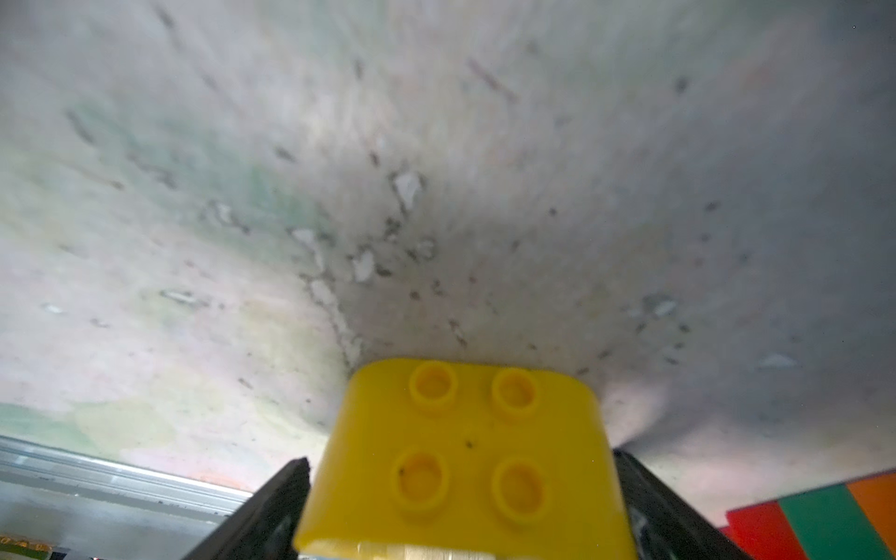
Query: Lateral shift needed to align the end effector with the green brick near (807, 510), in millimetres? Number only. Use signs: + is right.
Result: 113
